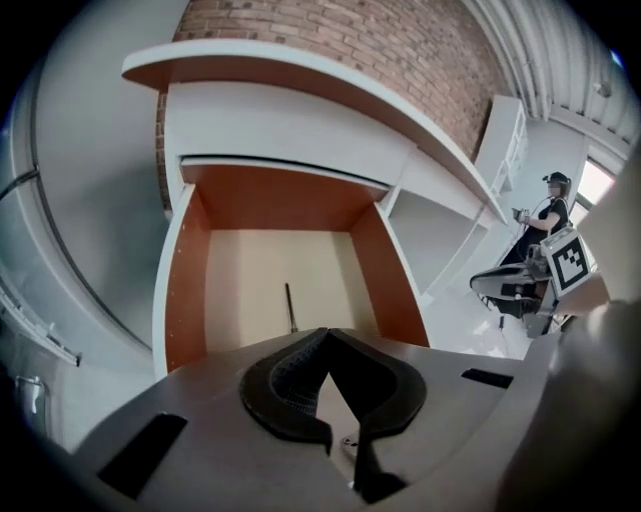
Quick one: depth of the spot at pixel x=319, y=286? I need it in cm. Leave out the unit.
23.6
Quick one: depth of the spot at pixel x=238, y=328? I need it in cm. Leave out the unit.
17.4
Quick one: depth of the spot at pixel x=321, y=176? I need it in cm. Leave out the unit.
17.7
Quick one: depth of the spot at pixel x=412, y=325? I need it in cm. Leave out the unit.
17.9
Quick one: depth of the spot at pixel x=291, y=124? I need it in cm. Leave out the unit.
12.5
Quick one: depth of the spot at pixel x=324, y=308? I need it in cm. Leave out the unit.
22.3
